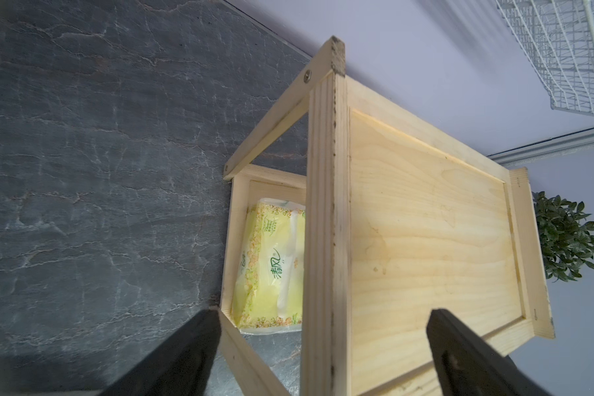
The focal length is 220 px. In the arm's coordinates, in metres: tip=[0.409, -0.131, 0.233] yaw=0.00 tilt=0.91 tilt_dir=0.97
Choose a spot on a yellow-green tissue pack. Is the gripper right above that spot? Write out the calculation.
Yellow-green tissue pack: pixel (267, 307)
Going straight down, the gripper lands at: (214, 277)
Offset right in the image ~ 0.045 m
Offset up in the image ~ -0.026 m
Image right, in the arm's axes = (cos(yaw), sin(yaw)) = (cos(0.00), sin(0.00)) = (1.000, 0.000)
Image up, in the arm's axes = (-sin(yaw), cos(yaw)) = (0.000, 1.000)
Move = offset right * image right + offset up * image up = 0.045 * (1.000, 0.000) + (-0.026) * (0.000, 1.000) = (0.045, -0.026) m
Target = tip + move = (0.409, -0.131) + (0.045, -0.026) = (0.454, -0.157) m
Distance to move = sqrt(0.045**2 + (-0.026)**2) = 0.052 m
Lined up (within 0.02 m)? 0.052 >= 0.02, so no
